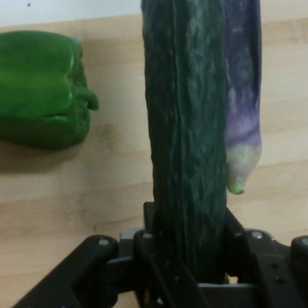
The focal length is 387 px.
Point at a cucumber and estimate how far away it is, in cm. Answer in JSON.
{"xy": [185, 128], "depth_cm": 13.5}
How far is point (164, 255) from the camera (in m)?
0.12
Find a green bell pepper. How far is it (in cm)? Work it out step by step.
Position in the image: (21, 88)
Edge pixels: (15, 143), (40, 31)
Span in pixels = sqrt((40 - 15)**2 + (143 - 31)**2) = 115 px
Actual span ~ 7.1 cm
Depth = focal length * actual span / span in pixels = 387 * 7.1 / 115 = 23.9 cm
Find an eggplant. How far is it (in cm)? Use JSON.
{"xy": [244, 97], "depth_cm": 25.2}
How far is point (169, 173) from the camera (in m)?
0.14
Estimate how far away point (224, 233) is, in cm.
14.8
